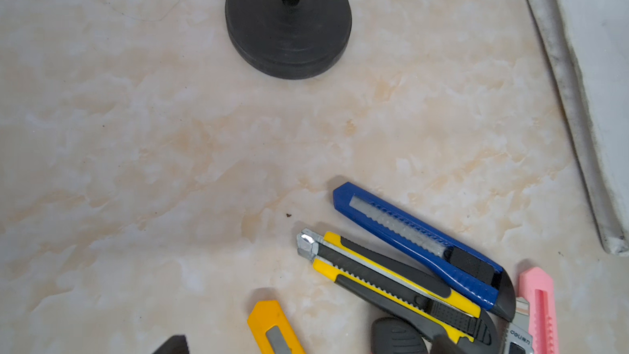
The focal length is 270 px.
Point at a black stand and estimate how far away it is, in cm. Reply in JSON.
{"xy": [288, 10], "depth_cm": 22.6}
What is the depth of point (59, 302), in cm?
17.9
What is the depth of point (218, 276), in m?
0.194
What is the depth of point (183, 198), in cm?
20.3
